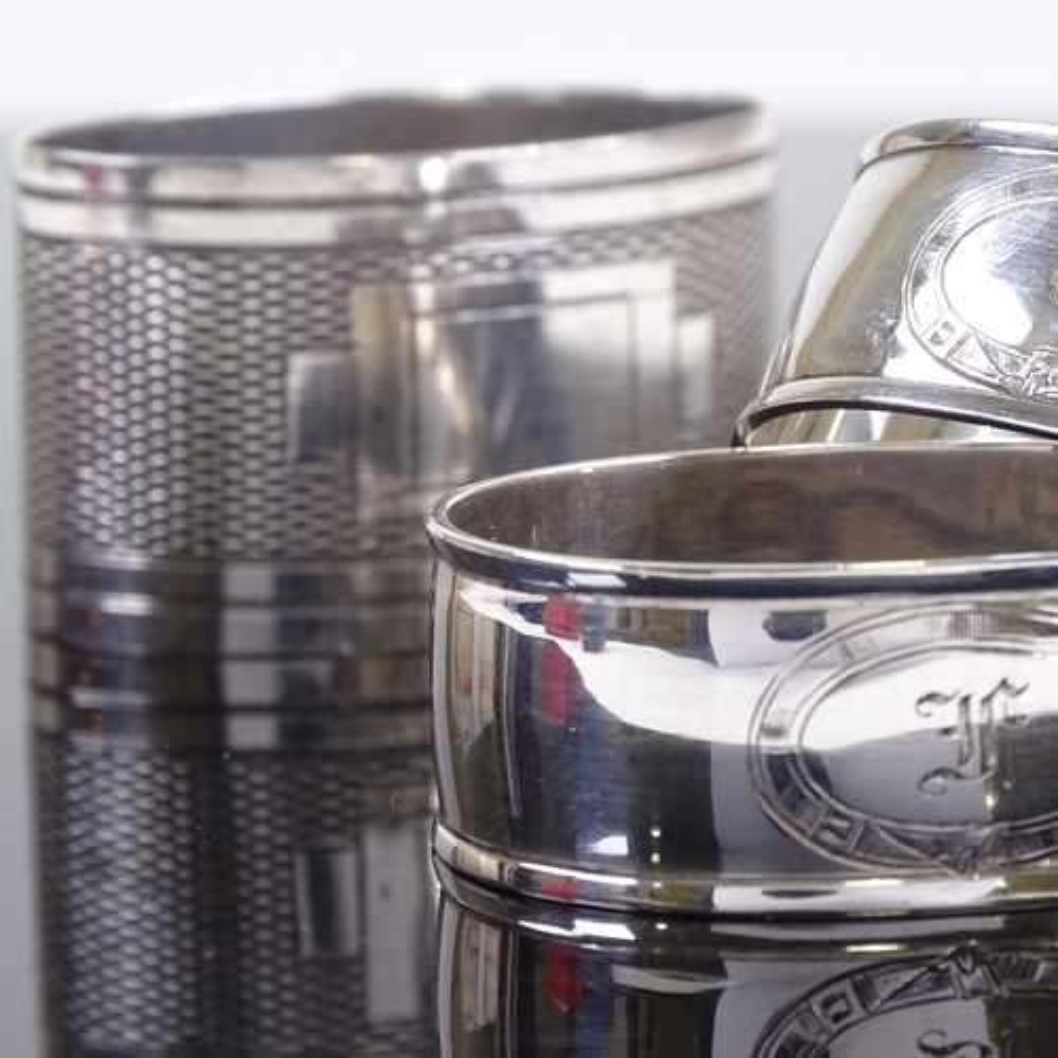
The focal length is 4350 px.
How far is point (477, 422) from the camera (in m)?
0.28
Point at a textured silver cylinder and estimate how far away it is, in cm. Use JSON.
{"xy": [375, 312], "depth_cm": 27.9}
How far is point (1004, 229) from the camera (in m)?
0.25
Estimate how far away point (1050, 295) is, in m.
0.25
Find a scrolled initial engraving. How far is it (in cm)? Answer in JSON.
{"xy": [972, 735], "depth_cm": 21.8}
